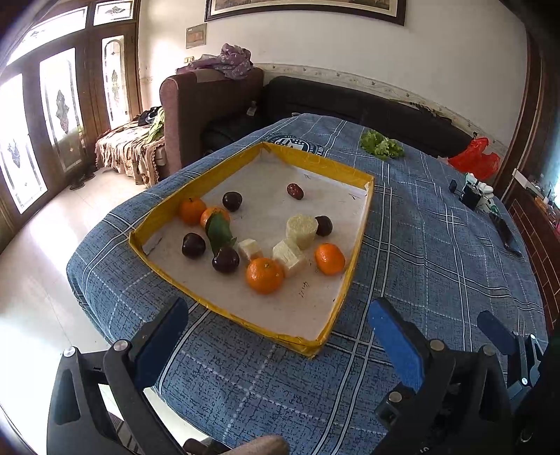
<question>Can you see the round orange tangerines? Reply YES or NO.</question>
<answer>YES</answer>
